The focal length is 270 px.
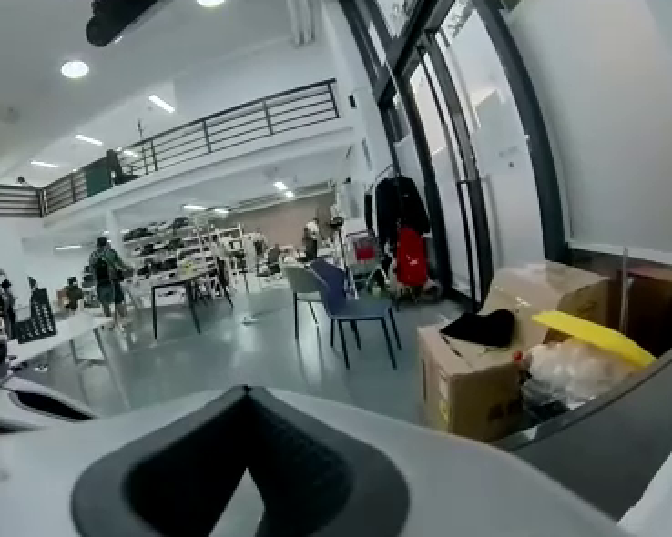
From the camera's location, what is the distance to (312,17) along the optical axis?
150.15 inches

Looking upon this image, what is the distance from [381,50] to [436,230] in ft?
7.54

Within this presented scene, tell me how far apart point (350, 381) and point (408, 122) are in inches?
98.56

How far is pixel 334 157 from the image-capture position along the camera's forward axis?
5010 mm

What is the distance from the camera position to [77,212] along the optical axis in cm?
427.3

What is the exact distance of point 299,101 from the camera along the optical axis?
14.934 ft

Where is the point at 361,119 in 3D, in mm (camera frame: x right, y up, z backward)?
(443, 2069, -3688)

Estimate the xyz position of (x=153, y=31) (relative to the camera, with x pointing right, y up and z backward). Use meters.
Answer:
(-2.856, 4.242, -3.140)

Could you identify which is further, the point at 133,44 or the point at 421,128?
the point at 133,44

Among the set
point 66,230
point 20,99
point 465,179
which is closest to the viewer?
point 465,179

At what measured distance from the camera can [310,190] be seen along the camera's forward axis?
211.98 inches

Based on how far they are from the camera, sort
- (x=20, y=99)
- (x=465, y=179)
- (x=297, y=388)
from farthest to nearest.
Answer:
(x=20, y=99) > (x=465, y=179) > (x=297, y=388)

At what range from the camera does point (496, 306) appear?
1323mm

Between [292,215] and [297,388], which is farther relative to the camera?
[292,215]

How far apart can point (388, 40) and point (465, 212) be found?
2084 mm

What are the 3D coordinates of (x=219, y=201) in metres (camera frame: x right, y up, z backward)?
(-2.359, 1.417, -5.237)

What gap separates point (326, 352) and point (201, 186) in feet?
13.78

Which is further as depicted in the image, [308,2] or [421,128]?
[308,2]

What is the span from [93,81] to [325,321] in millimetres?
6229

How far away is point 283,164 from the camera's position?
489.4 centimetres

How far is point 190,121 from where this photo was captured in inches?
176.89

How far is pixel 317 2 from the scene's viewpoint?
11.334ft

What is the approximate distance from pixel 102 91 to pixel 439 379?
6995 millimetres
